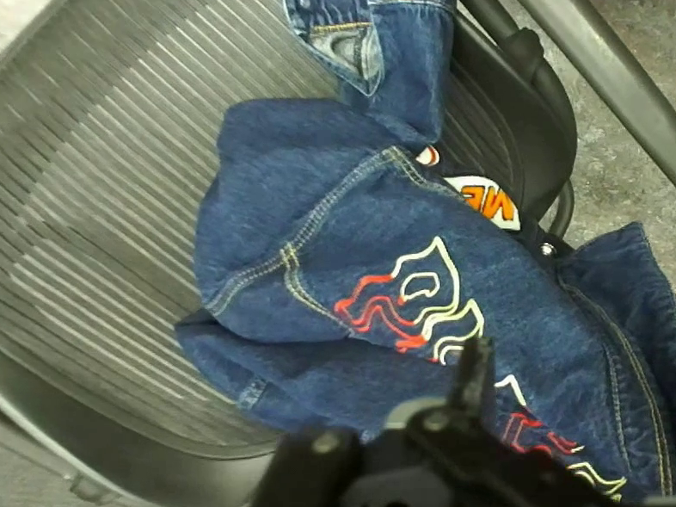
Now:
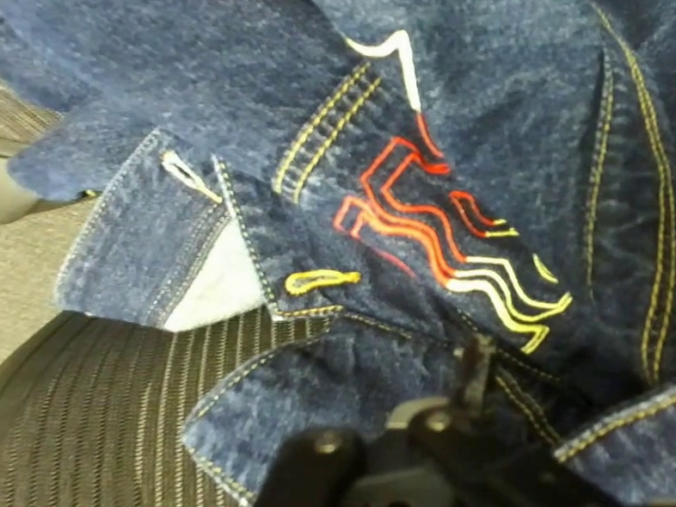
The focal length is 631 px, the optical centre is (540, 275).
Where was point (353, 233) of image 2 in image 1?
hidden
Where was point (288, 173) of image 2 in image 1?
hidden
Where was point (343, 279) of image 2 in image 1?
hidden
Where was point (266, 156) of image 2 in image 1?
hidden
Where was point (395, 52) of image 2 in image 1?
[509, 382]
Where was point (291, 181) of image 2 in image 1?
hidden
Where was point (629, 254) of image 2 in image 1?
[644, 453]
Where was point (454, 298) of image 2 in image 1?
hidden
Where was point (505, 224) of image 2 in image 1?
[582, 447]
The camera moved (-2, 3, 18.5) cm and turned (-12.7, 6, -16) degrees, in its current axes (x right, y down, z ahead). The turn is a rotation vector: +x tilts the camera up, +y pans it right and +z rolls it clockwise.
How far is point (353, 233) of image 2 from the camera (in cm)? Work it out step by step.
Match in image 1: hidden, so can't triangulate
Estimated depth ≈ 21.4 cm
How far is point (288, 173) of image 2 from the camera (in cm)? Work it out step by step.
Match in image 1: hidden, so can't triangulate
Estimated depth ≈ 21.3 cm
